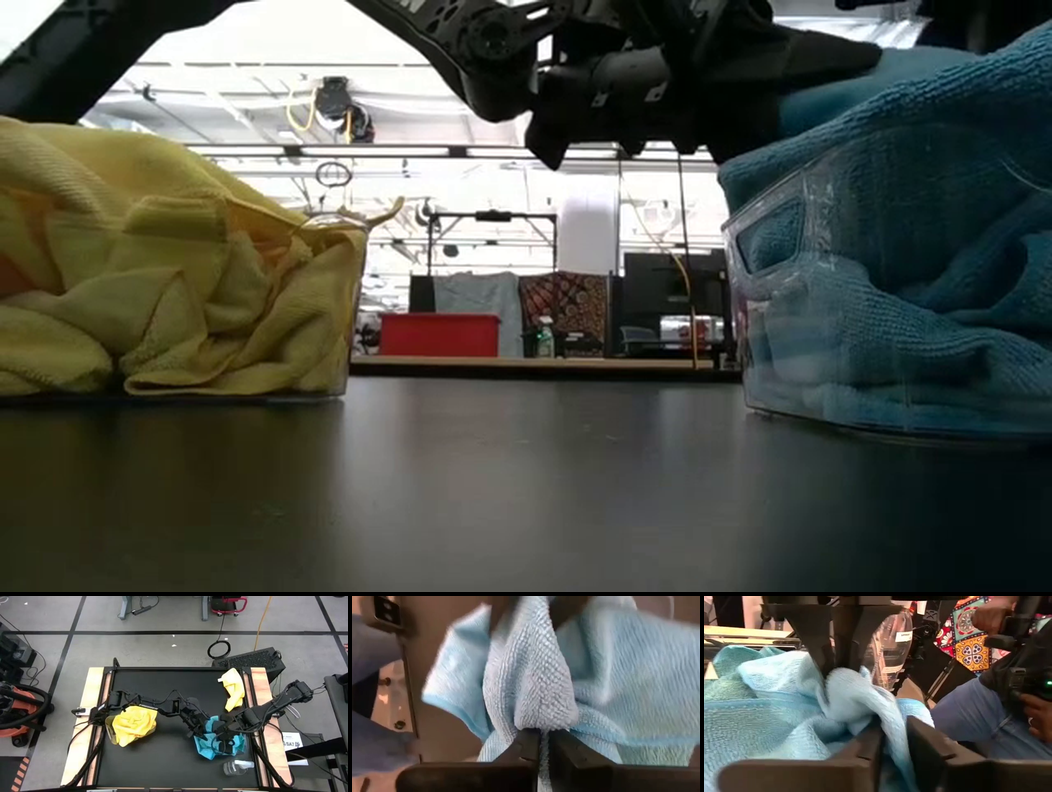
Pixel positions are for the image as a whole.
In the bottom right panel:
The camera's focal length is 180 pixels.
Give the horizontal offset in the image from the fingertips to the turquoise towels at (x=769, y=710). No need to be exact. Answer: 0.09 meters to the left, approximately.
